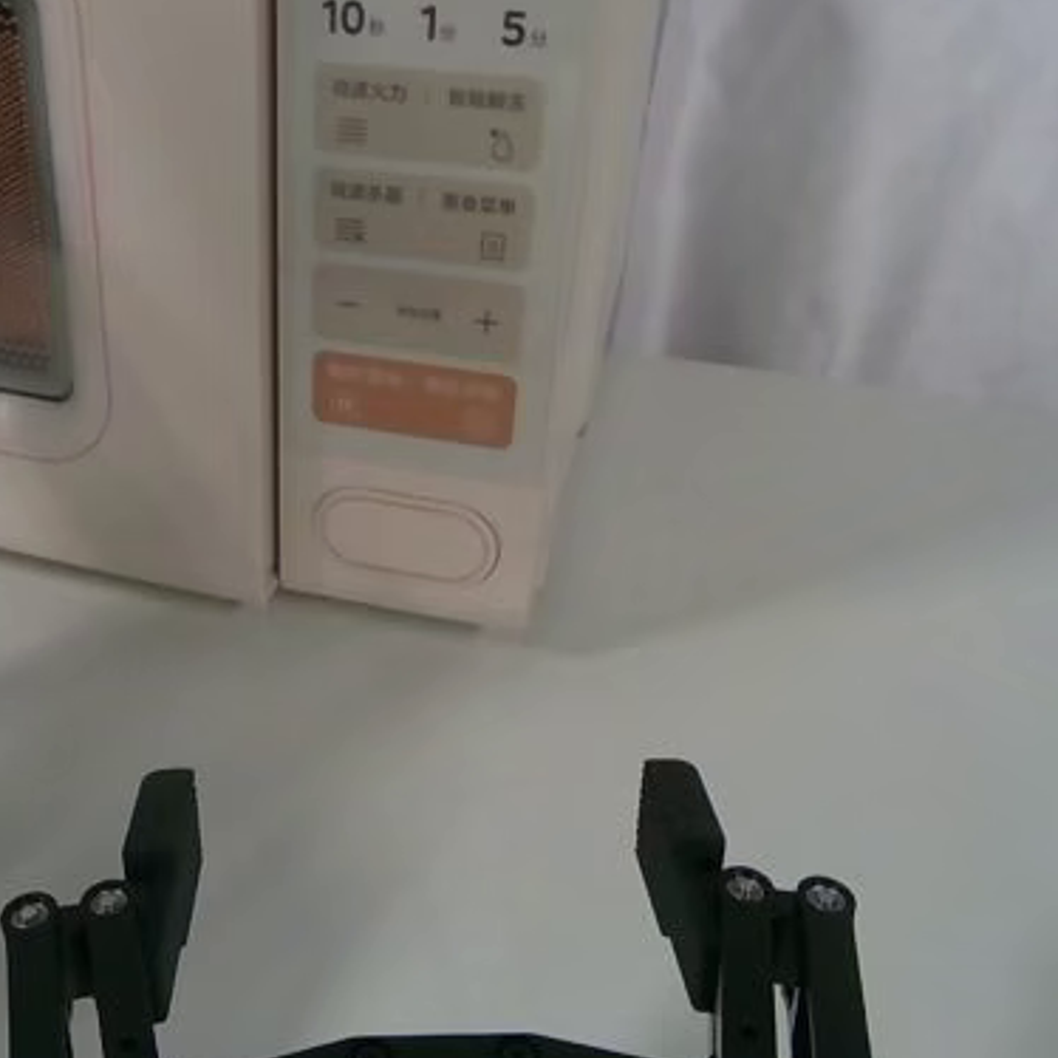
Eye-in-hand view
**The oval button length? Round it.**
Approximately 0.06 m.

**So how far away from us is the oval button in this picture? Round it.**
Approximately 0.34 m.

